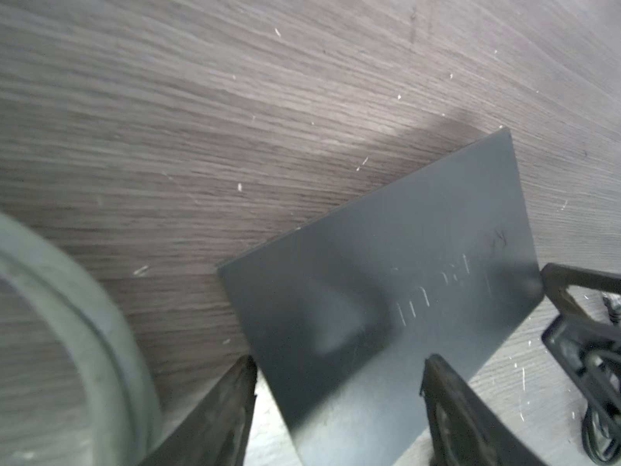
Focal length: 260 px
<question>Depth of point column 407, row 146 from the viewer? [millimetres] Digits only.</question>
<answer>136</answer>
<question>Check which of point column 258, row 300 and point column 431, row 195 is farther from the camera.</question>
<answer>point column 431, row 195</answer>
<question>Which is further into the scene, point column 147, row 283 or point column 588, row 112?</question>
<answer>point column 588, row 112</answer>
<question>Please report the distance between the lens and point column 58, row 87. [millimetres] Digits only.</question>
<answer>86</answer>
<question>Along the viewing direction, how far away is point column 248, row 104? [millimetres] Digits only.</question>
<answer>106</answer>
